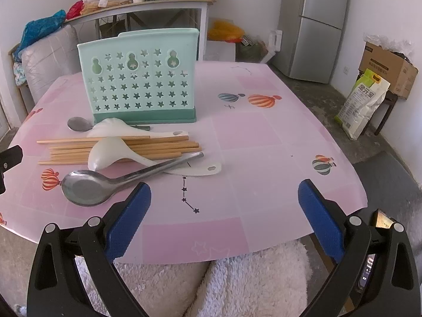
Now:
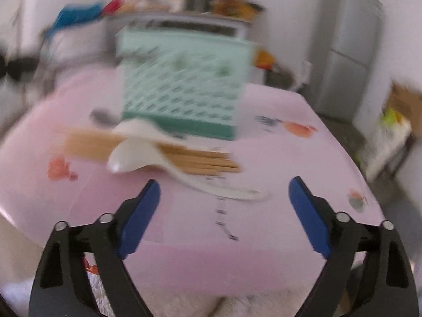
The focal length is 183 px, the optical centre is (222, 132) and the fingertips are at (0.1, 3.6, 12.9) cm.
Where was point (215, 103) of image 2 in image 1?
[173, 91]
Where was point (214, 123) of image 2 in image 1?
[175, 110]
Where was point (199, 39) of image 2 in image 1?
[147, 37]
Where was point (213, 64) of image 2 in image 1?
[164, 57]
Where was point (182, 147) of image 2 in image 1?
[147, 137]
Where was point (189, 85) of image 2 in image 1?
[146, 80]
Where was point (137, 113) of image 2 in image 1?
[107, 114]
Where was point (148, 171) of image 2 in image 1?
[120, 164]
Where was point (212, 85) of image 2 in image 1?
[166, 76]
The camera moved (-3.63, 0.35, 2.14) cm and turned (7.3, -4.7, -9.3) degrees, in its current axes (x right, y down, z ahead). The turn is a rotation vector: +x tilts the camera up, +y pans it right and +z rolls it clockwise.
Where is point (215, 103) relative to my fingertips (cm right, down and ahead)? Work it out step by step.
In image 1: (173, 91)
Lens distortion: too large to triangulate
Depth ≈ 26.1 cm
Right of the camera = (x − centre x) × depth ÷ focal length = (215 − 222) × 26.1 ÷ 183 = -1.0 cm
Down from the camera = (y − centre y) × depth ÷ focal length = (103 − 132) × 26.1 ÷ 183 = -4.1 cm
From the fingertips = (right, down, depth) − fingertips = (-1.0, -4.1, 26.1) − (0.1, 3.6, 12.9) = (-1.1, -7.7, 13.2) cm
Is that point where the fingertips would close? no
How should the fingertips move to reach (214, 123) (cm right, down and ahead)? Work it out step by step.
In image 1: (175, 110)
Lens distortion: small
Corrected for the turn = (175, 110) rotated by (-7.3, 4.7, 9.3) degrees = (193, 128)
Shift in x = 193 − 214 = -21 px
Pixels from centre = 193 − 222 = -29 px
Depth = (focal length × move right − pixels from centre × move ahead) ÷ shift = (183 × (-3.63) − (-29) × 2.14) ÷ (-21) = (-664.29 − (-62.06)) ÷ (-21) = -602.23 ÷ (-21) = 28.7 cm
Right of the camera = (x − centre x) × depth ÷ focal length = (214 − 222) × 28.7 ÷ 183 = -1.3 cm
Down from the camera = (y − centre y) × depth ÷ focal length = (123 − 132) × 28.7 ÷ 183 = -1.4 cm
From the fingertips = (right, down, depth) − fingertips = (-1.3, -1.4, 28.7) − (0.1, 3.6, 12.9) = (-1.4, -5.0, 15.8) cm
Is that point where the fingertips would close? no
